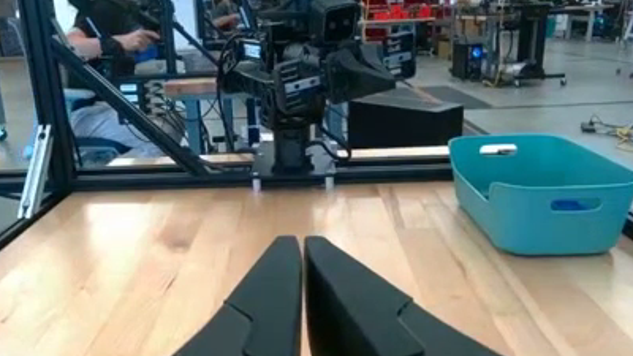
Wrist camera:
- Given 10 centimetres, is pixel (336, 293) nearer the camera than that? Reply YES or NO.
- YES
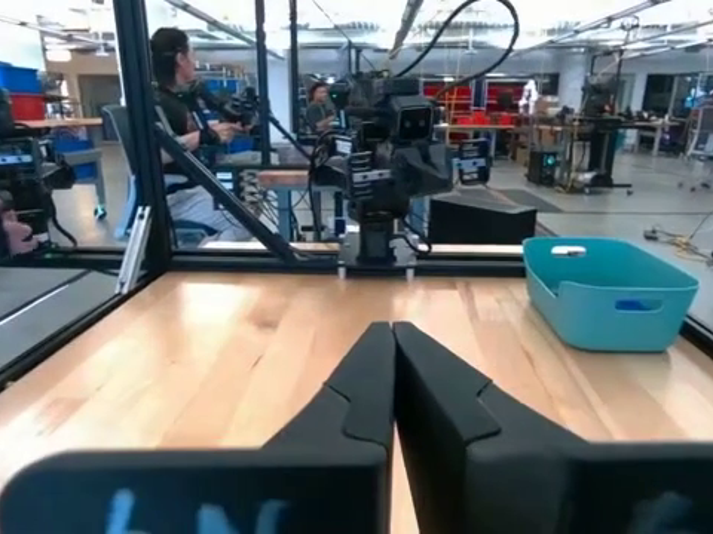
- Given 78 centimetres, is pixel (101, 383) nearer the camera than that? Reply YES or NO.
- YES
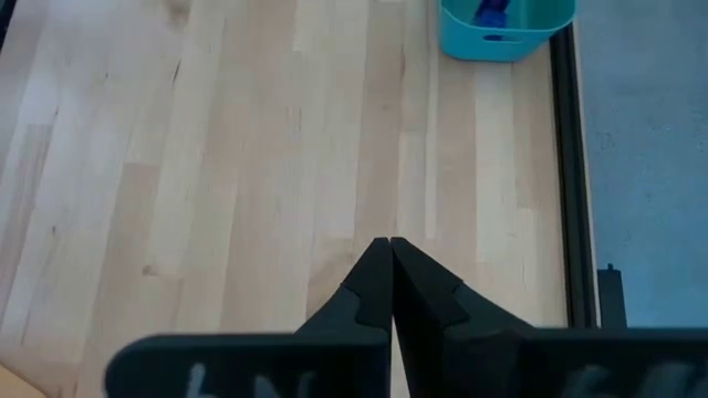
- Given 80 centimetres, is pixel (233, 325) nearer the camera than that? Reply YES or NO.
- YES
